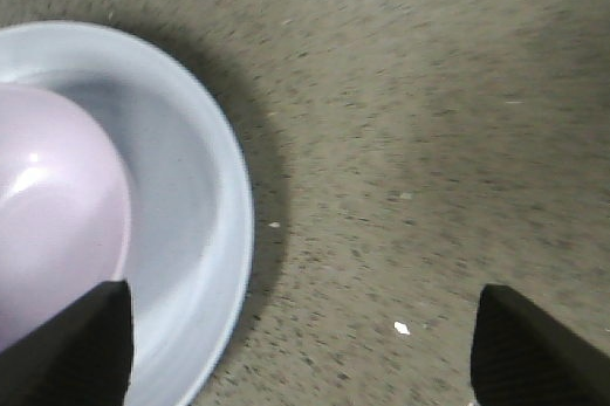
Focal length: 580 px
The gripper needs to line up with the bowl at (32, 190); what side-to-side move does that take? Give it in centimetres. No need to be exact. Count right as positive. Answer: -14
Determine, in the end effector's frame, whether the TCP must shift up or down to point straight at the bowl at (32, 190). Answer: down
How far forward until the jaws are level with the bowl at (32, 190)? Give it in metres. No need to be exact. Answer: 0.17
